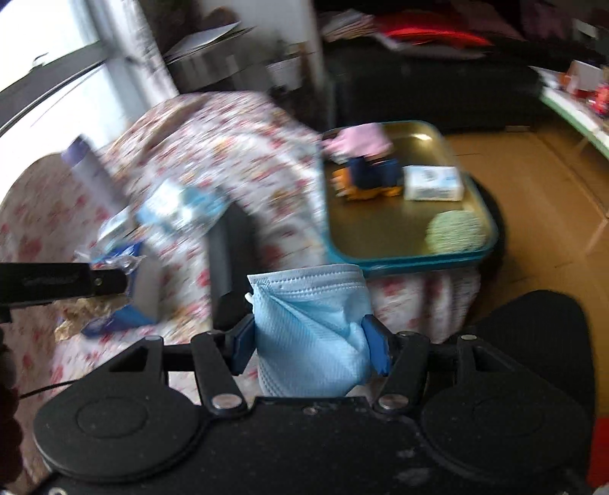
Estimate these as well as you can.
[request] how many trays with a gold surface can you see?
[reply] just one
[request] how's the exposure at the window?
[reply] The window is blown out to white.
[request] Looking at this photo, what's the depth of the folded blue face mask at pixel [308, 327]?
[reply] 5.2 inches
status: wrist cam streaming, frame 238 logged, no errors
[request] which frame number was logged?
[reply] frame 238
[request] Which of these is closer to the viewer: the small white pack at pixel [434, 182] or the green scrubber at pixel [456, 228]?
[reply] the green scrubber
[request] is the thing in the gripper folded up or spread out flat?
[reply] It's folded up.
